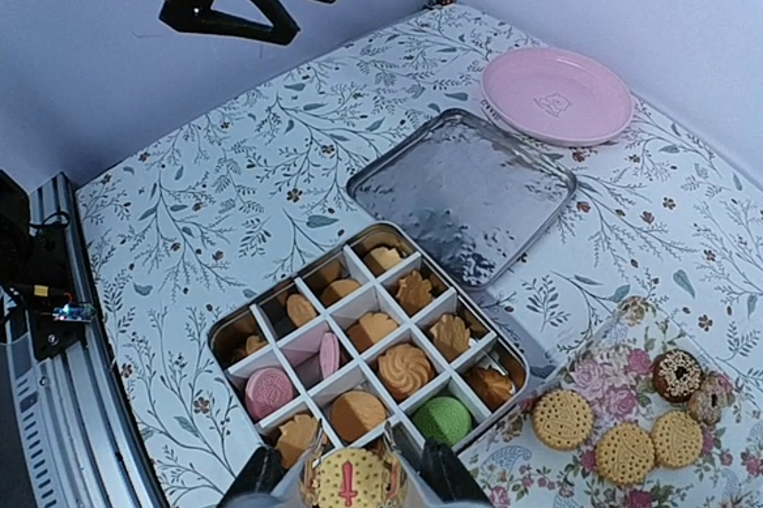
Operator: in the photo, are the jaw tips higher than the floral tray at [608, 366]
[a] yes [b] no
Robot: b
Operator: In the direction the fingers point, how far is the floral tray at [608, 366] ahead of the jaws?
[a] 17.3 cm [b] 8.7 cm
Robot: a
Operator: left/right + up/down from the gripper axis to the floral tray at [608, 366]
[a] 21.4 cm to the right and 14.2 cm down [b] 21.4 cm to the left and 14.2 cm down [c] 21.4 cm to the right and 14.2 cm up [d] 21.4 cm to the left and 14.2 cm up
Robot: a
